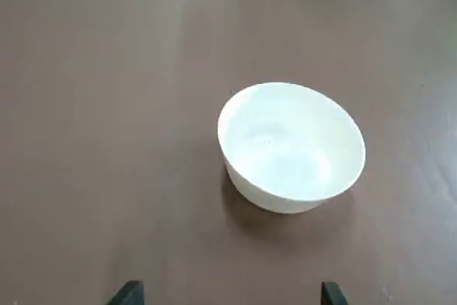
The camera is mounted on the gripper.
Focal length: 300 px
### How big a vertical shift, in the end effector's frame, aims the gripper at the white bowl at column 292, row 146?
7.3cm up

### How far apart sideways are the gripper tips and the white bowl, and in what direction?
4.7cm to the right

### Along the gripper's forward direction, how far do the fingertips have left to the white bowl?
14.7cm

